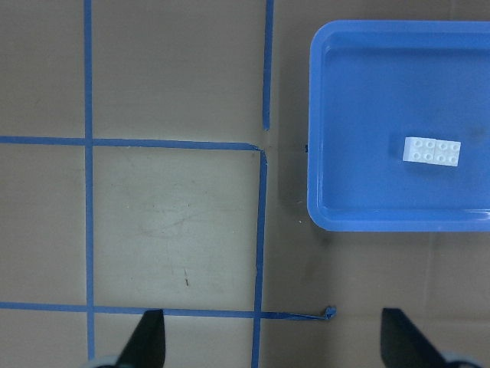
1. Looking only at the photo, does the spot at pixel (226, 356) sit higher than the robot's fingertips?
no
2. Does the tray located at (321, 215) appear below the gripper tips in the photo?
no
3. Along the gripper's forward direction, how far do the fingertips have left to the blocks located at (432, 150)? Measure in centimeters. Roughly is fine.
31
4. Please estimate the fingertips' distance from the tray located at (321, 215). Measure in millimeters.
315
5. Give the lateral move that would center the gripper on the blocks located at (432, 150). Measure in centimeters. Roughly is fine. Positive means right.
+23
